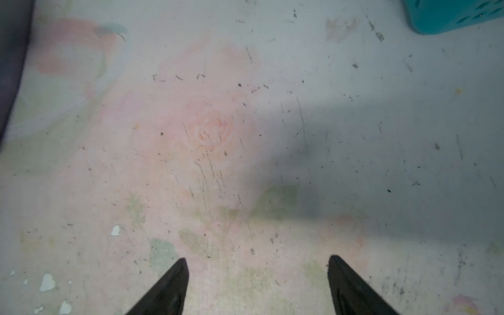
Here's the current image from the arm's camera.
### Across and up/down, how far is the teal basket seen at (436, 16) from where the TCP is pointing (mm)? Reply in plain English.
134 mm to the right and 120 mm up in the end effector's frame.

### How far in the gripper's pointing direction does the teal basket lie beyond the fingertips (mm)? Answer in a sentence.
It's 101 mm.

